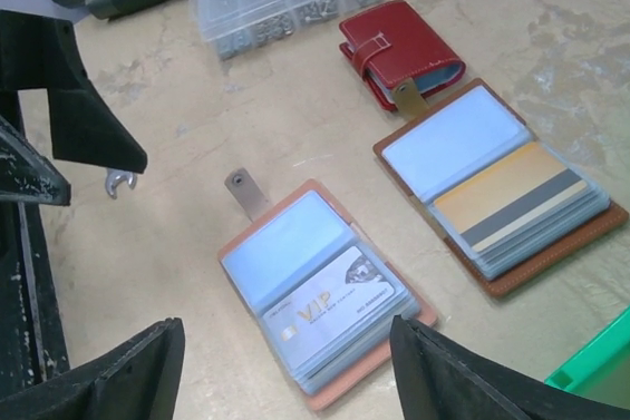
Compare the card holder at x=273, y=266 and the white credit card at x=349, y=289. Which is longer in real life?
The card holder.
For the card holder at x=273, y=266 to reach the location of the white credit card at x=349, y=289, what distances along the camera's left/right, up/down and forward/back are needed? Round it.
Right by 2 inches, down by 0 inches, back by 2 inches.
